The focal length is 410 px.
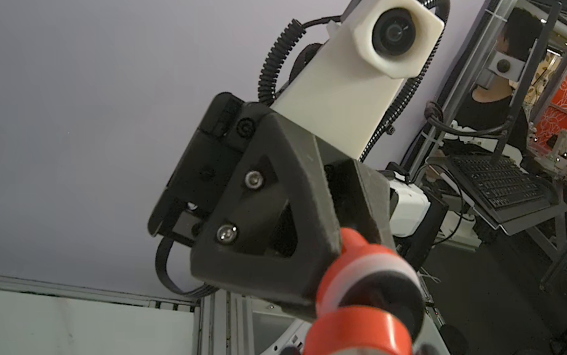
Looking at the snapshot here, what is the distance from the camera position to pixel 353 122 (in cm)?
20.0

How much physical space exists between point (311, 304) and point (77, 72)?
24.65 inches

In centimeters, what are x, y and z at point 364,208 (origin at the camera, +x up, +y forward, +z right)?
(-1.1, 15.6, 3.1)

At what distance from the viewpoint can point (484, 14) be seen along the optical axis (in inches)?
25.36

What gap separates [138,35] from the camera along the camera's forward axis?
62.5 centimetres

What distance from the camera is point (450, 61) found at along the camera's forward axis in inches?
27.27

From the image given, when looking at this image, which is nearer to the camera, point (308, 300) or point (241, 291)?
point (308, 300)

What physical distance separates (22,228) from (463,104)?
2.506 ft

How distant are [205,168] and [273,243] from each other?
0.043 metres

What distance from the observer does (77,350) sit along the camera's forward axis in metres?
0.688

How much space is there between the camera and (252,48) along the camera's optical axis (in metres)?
0.650

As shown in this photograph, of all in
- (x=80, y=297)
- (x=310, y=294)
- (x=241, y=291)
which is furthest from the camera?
(x=80, y=297)

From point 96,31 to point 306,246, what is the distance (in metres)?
0.595

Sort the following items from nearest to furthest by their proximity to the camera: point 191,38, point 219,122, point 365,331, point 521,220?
1. point 365,331
2. point 219,122
3. point 191,38
4. point 521,220

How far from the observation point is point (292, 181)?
0.479ft

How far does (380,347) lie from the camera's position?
0.087m

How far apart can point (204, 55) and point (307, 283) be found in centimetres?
58.2

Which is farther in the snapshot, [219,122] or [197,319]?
[197,319]

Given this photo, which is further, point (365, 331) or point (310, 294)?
point (310, 294)

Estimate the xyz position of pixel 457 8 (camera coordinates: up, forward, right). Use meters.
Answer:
(0.271, 0.647, 0.298)

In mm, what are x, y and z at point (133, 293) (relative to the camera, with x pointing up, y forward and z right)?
(-194, 853, -263)

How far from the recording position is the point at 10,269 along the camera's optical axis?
0.792m

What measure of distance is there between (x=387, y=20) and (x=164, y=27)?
20.48 inches
